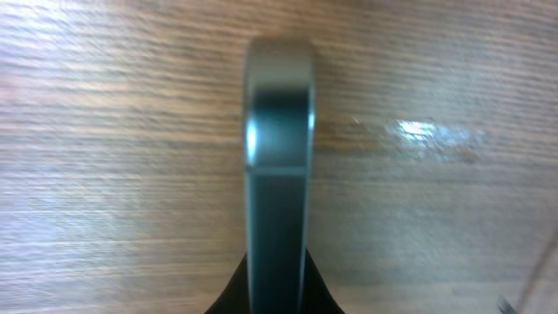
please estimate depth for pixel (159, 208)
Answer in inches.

About 4.5in from the camera.

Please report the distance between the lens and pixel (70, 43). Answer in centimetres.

Maybe 8.7cm.

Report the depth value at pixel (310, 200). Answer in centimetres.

That's 12.5cm.

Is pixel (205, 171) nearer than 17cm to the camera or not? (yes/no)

yes

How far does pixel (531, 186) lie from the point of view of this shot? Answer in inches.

That's 5.8in.

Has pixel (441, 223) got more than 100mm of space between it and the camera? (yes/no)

yes

